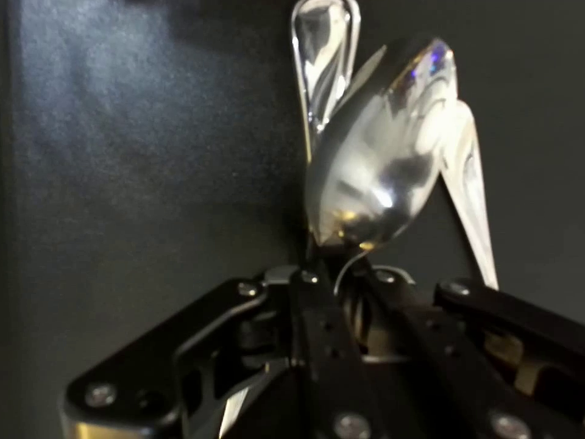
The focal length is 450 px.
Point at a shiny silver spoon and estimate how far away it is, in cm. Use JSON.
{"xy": [373, 169], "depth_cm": 14.4}
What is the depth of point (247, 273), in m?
0.189
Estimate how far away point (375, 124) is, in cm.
14.1
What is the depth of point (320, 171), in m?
0.151
